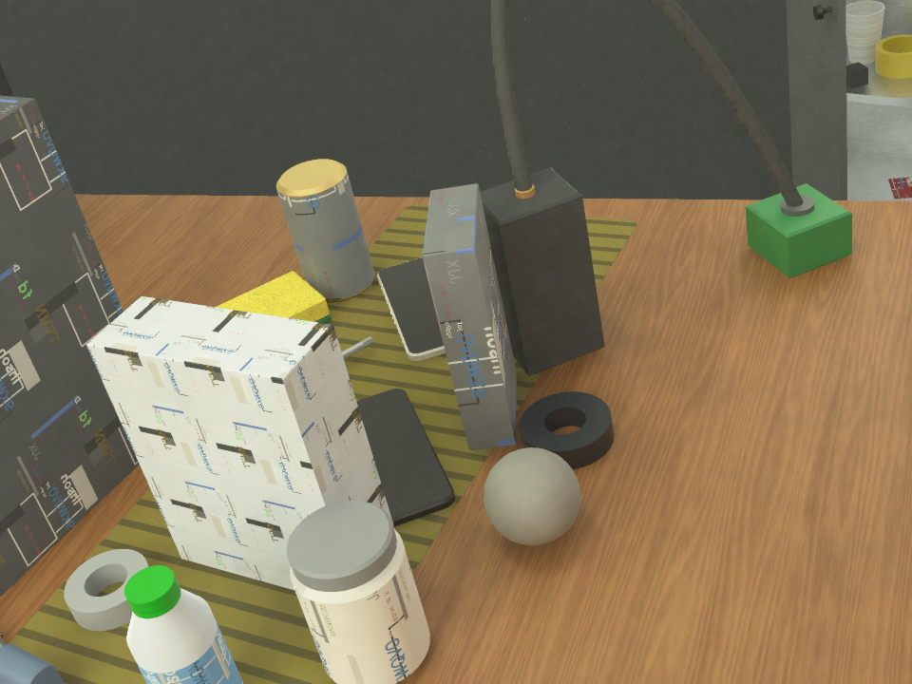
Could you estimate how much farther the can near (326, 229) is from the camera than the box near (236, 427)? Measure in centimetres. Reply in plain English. Close to 34.1 cm.
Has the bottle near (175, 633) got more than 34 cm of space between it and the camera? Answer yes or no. yes
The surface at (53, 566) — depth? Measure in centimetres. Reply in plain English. That's 92.7 cm.
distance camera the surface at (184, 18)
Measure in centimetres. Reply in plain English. Its depth is about 441.5 cm.
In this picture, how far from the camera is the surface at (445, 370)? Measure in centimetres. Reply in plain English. It's 103.6 cm away.
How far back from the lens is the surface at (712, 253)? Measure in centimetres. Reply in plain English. Depth: 110.6 cm.
